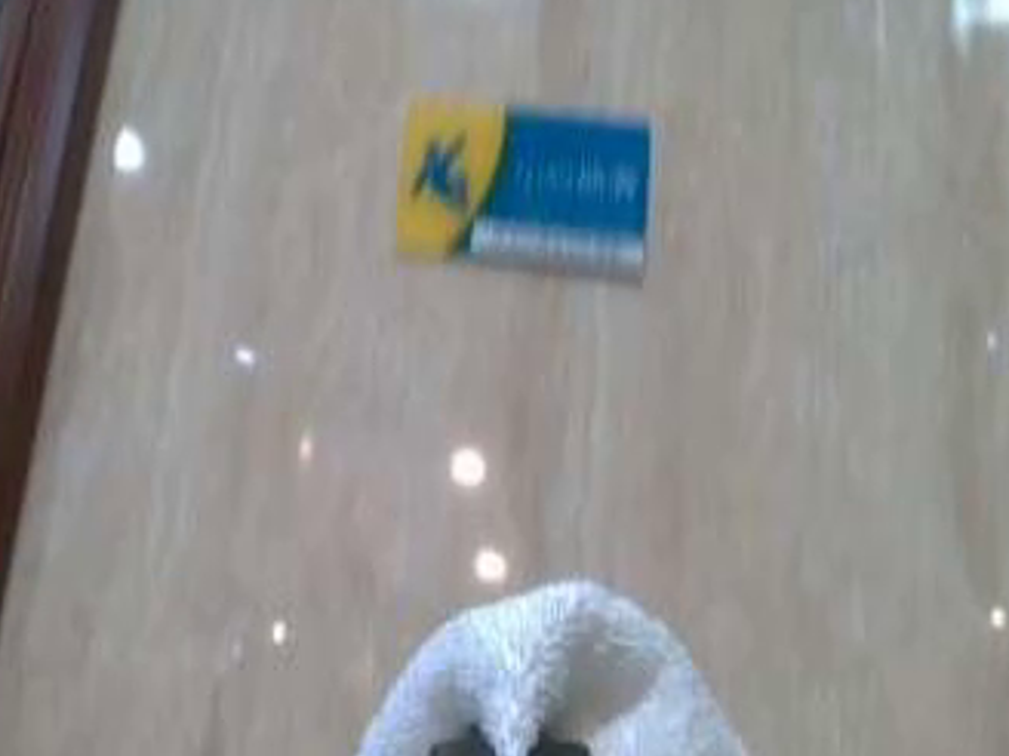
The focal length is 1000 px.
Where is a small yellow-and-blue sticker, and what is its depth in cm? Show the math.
Position in the image: (512, 185)
Endpoints: (402, 175), (647, 199)
Span in pixels = sqrt((647 - 402)^2 + (199 - 175)^2) = 246 px
Actual span: about 11.5 cm
Depth = focal length * actual span / span in pixels = 1000 * 11.5 / 246 = 46.7 cm
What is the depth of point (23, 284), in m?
0.46
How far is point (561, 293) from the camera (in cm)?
45.9
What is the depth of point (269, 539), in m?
0.44
